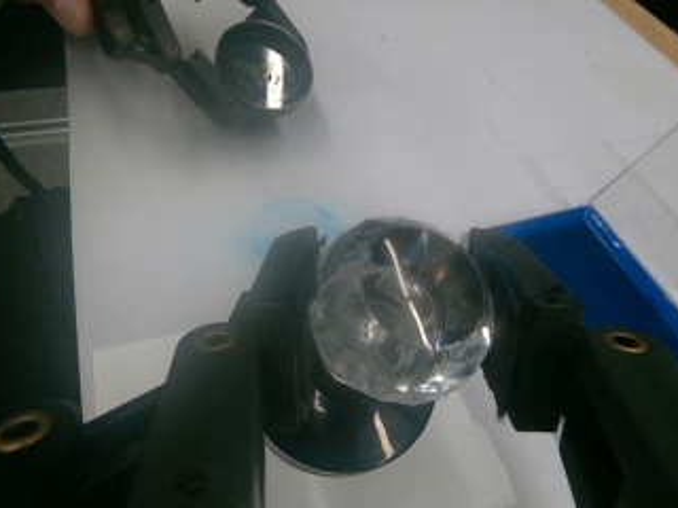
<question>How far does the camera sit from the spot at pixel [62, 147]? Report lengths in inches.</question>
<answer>Looks like 42.9 inches.</answer>
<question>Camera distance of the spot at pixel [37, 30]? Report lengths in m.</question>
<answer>Around 1.086 metres.</answer>
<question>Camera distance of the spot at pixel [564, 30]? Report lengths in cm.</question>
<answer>Estimated at 41.6 centimetres.</answer>
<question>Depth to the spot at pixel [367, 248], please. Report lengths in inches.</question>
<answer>Close to 3.6 inches.</answer>
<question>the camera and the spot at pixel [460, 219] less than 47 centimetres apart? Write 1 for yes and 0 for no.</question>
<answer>1</answer>
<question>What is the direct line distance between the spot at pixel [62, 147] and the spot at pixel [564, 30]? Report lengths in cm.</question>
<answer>It's about 108.7 centimetres.</answer>
